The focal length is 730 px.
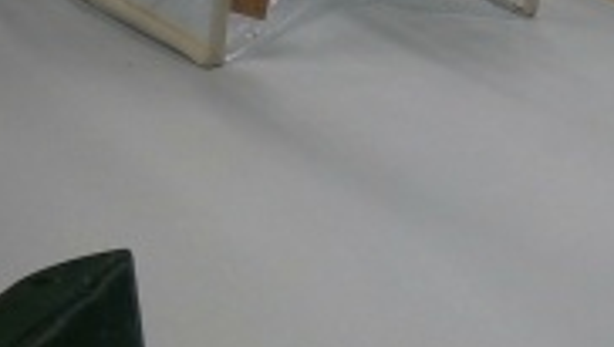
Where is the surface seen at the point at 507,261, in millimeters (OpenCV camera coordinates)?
(69, 30, 245)

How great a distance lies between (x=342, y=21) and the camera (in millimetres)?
433

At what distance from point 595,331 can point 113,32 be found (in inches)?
11.42

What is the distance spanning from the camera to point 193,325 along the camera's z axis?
0.712ft

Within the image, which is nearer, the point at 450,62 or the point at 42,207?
the point at 42,207

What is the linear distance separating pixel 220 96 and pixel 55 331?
0.908 feet

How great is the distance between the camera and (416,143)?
1.034 feet

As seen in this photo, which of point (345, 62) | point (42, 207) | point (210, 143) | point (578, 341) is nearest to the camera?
point (578, 341)

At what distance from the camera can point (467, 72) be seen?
1.251 feet

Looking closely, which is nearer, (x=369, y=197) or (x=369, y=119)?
(x=369, y=197)

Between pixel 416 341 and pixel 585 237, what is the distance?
88 millimetres

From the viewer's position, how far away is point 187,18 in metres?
0.391

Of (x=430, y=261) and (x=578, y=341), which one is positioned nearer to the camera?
(x=578, y=341)

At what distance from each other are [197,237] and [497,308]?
10.2 cm

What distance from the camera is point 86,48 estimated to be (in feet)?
1.251

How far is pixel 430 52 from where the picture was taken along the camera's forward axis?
1.319 ft

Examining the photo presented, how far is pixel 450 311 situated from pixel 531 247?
4.9 cm

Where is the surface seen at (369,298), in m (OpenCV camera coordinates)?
(0.020, 0.039, 0.228)

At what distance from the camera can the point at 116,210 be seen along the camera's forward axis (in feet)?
0.872

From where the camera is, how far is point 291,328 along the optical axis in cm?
21.6

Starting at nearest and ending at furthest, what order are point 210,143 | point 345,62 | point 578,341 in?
point 578,341, point 210,143, point 345,62

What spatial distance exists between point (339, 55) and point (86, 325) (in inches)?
12.84

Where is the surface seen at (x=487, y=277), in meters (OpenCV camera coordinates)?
(0.060, 0.035, 0.237)
